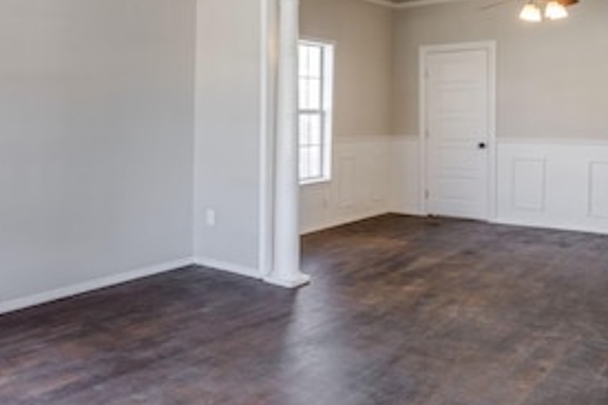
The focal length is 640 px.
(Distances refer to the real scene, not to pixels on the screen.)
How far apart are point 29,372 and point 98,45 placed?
247 centimetres

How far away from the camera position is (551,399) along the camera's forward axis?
3.35 metres

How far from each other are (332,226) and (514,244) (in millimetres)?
1919

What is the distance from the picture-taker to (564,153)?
794cm

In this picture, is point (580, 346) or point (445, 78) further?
point (445, 78)

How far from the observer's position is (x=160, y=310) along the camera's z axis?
4.28 metres

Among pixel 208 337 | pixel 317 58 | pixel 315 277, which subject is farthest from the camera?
pixel 317 58

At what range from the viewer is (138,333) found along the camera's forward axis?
384 cm

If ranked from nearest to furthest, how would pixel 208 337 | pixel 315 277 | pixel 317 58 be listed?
1. pixel 208 337
2. pixel 315 277
3. pixel 317 58

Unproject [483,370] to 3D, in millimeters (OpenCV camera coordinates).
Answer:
(890, 870, 3637)

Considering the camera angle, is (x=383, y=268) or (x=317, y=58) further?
(x=317, y=58)

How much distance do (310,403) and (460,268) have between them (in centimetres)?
311

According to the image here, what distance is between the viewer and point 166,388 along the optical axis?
311 centimetres

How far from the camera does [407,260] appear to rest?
20.2 ft

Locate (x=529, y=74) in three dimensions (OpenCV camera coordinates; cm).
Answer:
(253, -151, 808)

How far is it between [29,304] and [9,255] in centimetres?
39

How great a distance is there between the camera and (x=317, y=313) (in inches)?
175

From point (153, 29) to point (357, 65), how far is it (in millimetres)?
3552

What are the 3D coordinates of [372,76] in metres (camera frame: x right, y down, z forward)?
(0.80, -1.61, 8.38)

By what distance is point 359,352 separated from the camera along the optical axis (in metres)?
3.77

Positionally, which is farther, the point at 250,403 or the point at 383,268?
the point at 383,268

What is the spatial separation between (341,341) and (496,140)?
507cm

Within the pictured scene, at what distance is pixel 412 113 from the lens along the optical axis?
8.76 m
